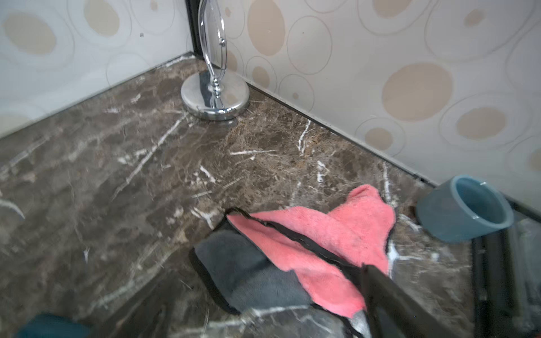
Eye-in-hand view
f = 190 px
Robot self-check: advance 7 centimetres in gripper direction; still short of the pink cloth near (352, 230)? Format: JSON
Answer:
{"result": true}
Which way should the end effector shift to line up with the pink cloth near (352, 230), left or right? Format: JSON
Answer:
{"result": "right"}
